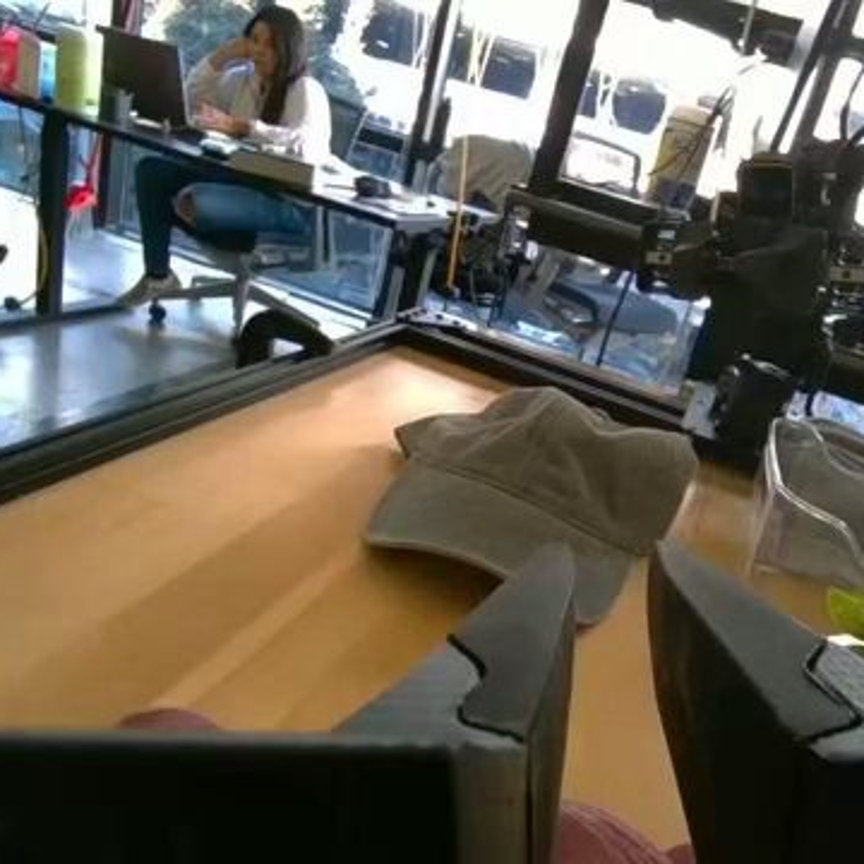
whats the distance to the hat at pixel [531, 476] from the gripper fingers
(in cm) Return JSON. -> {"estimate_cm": 36.8}
